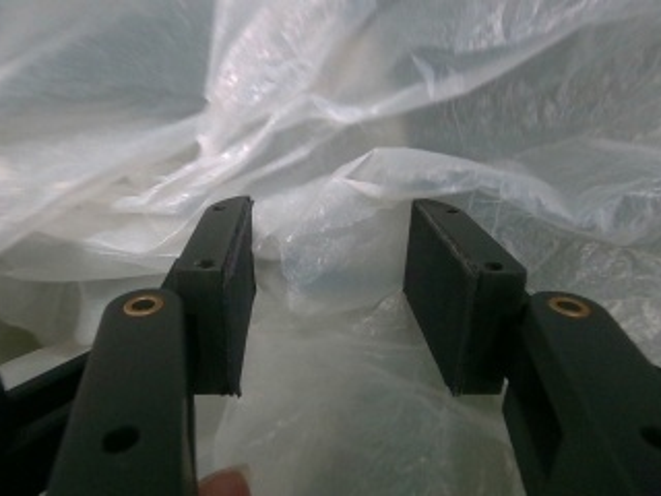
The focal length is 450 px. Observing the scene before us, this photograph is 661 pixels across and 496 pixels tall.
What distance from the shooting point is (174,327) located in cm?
7.0

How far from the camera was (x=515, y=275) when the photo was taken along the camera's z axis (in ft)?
0.27

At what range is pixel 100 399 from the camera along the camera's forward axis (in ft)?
0.18

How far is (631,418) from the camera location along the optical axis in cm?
5.8

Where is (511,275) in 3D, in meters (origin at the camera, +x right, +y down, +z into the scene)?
(0.032, 0.005, 0.082)

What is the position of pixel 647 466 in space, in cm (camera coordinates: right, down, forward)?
(3.5, 2.4, 5.2)

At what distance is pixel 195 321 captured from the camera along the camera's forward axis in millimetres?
81

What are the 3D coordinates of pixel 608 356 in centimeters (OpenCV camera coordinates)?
(4.1, 1.6, 6.9)

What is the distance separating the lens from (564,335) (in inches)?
2.85

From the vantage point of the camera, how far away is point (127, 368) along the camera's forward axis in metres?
0.06

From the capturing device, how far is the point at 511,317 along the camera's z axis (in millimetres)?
84

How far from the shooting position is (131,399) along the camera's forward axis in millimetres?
56
